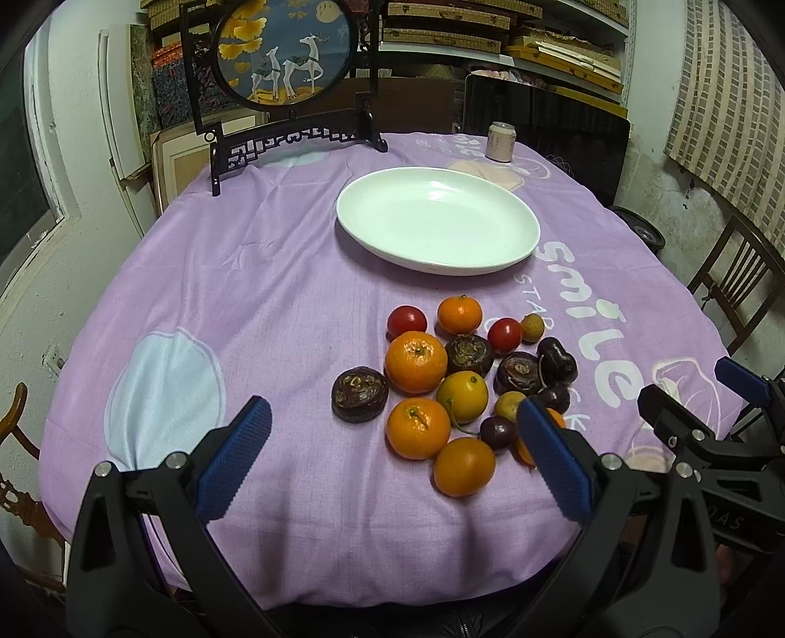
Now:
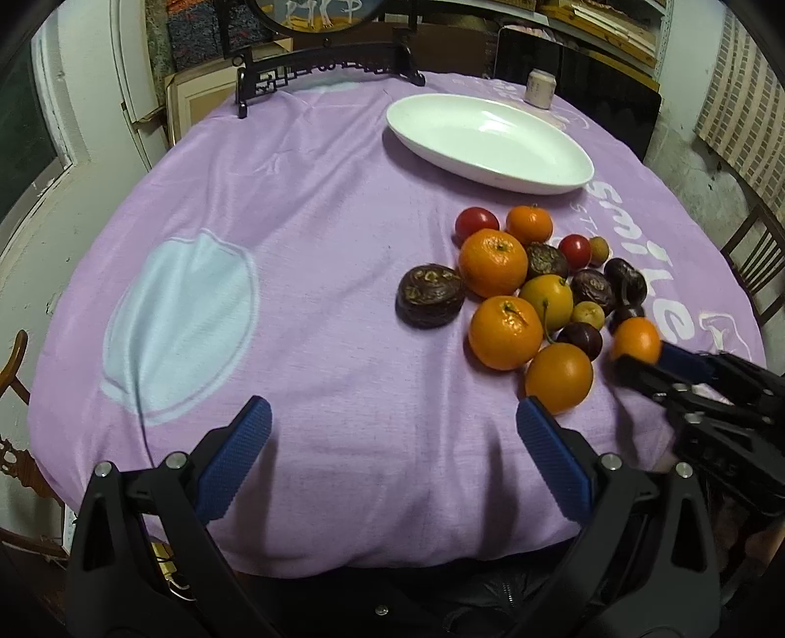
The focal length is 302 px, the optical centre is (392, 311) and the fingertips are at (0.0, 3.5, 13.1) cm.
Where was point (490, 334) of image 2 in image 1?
[399, 434]
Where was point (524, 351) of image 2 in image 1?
[429, 447]
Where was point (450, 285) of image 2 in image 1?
[371, 389]
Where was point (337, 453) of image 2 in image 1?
[283, 521]
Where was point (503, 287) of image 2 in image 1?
[421, 386]
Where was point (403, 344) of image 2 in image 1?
[336, 437]
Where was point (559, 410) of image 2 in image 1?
[463, 493]
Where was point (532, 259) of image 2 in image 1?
[453, 354]
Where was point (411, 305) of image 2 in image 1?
[340, 406]
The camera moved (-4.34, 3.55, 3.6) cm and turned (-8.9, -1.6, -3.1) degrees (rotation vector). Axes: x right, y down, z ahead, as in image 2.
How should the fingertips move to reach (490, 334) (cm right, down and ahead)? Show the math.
In image 1: (399, 434)
Lens distortion: small
Corrected for the turn = (399, 434) rotated by (8.9, 1.6, 3.1) degrees = (402, 383)
Shift in x = 402 - 490 = -88 px
Pixels from centre = 402 - 392 = 10 px
Depth = (focal length * move right - pixels from centre * move ahead) / shift = (302 * (-4.34) - 10 * 3.6) / (-88) = (-1310.68 - 36) / (-88) = -1346.68 / (-88) = 15.3 cm
Right of the camera: about 5.2 cm
Down from the camera: about 1.2 cm
From the fingertips = (right, down, depth) - fingertips = (5.2, 1.2, 15.3) - (0.0, 3.5, 13.1) = (5.2, -2.3, 2.2) cm
Would the fingertips close on that exact spot? no
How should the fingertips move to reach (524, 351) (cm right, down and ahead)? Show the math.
In image 1: (429, 447)
Lens distortion: too large to triangulate
Estimated depth: about 13.9 cm
Right of the camera: about 6.6 cm
Down from the camera: about 2.0 cm
From the fingertips = (right, down, depth) - fingertips = (6.6, 2.0, 13.9) - (0.0, 3.5, 13.1) = (6.6, -1.5, 0.8) cm
Would the fingertips close on that exact spot? no
